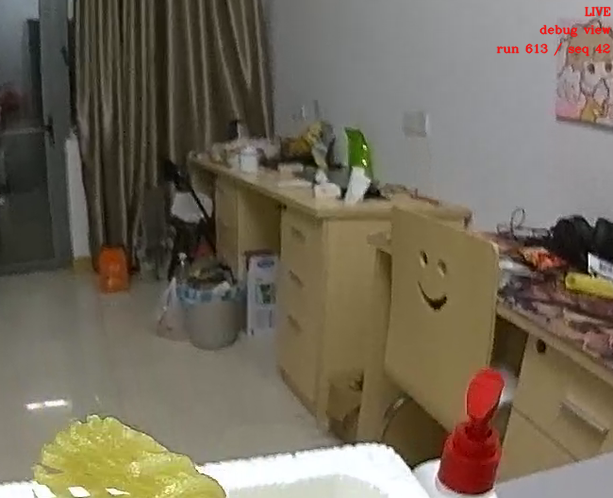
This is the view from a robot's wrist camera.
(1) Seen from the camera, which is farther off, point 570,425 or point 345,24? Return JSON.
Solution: {"result": "point 345,24"}
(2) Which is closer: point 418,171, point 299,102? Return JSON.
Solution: {"result": "point 418,171"}
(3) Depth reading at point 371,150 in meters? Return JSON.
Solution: {"result_m": 2.59}
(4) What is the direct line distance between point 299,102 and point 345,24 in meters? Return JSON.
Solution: {"result_m": 0.70}
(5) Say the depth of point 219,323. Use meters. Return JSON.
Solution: {"result_m": 2.44}
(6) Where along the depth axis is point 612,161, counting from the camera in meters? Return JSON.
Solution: {"result_m": 1.38}
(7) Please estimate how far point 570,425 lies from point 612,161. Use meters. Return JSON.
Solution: {"result_m": 0.83}
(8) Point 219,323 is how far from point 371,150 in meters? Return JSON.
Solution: {"result_m": 1.03}
